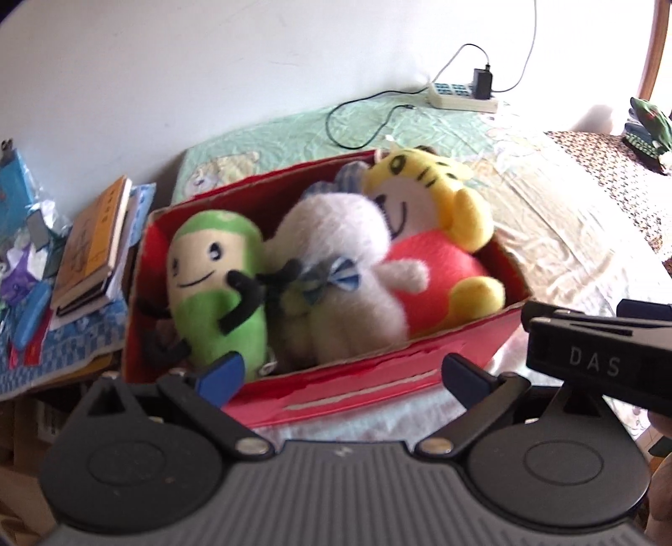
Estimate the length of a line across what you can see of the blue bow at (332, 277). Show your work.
True size ≈ 3.8 cm
Endpoints: (301, 288), (356, 269)
Apparent size = √((356 - 301)² + (288 - 269)²) = 58 px
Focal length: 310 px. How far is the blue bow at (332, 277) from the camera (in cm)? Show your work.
Distance = focal length · true size / apparent size = 310 · 3.8 / 58 = 20.3 cm
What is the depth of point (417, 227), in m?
0.224
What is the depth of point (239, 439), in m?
0.061
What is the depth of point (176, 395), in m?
0.076
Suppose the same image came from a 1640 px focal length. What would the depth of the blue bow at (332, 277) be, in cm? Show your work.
Distance = focal length · true size / apparent size = 1640 · 3.8 / 58 = 107.4 cm
